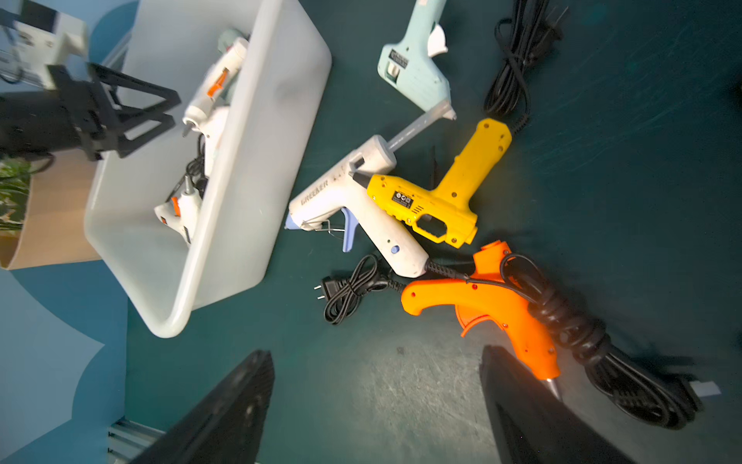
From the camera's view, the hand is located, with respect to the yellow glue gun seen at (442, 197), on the left.
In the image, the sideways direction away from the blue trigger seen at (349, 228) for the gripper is right.
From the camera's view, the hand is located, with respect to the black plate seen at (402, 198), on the left.
